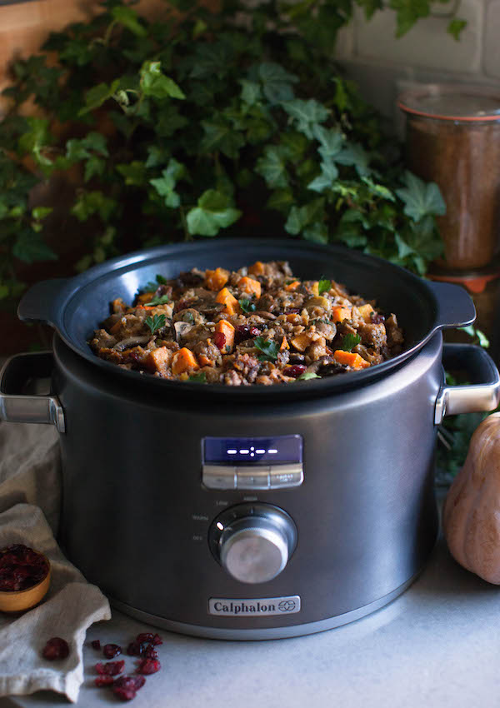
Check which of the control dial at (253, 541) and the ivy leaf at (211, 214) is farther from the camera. The ivy leaf.
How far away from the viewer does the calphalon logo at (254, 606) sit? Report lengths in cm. 92.4cm.
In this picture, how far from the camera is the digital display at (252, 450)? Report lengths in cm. 87.0cm.
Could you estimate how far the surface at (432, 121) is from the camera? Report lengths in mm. 1165mm.
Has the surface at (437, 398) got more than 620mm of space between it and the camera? Yep.
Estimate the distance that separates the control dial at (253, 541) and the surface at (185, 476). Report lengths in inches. 2.6in.
